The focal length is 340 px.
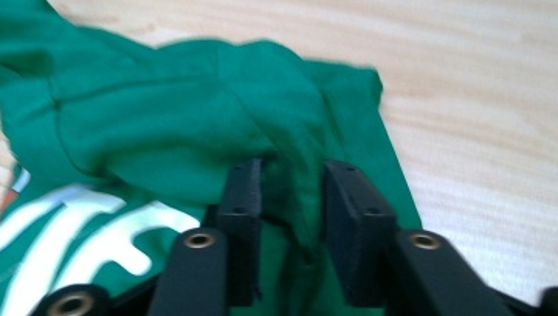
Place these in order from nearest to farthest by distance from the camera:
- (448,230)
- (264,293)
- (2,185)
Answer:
(264,293) < (448,230) < (2,185)

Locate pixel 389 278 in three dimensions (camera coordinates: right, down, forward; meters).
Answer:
(0.023, 0.025, 0.070)

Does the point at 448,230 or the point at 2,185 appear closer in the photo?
the point at 448,230

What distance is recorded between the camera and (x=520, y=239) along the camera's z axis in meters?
0.136

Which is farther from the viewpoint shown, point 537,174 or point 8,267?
point 537,174

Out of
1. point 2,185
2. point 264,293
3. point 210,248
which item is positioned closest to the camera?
point 210,248

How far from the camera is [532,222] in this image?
5.48 inches

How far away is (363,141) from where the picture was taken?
157 millimetres

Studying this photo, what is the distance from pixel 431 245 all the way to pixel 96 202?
0.138 m

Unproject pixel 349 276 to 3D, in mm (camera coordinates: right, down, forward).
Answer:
(16, 27, 76)

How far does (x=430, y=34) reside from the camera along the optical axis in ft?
0.677

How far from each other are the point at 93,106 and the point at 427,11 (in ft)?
0.669

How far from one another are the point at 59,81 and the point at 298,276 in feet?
0.498

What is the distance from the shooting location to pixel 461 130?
0.166 m

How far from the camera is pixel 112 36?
19.4cm

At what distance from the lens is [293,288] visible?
107 mm

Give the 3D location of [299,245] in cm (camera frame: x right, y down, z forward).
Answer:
(0.7, 3.0, 11.5)

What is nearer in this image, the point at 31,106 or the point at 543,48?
the point at 31,106

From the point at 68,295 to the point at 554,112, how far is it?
21.0 cm

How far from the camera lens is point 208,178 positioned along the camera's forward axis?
14.2 centimetres

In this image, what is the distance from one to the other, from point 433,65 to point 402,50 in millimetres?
20

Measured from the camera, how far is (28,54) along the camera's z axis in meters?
0.169

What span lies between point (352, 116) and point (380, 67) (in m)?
0.047
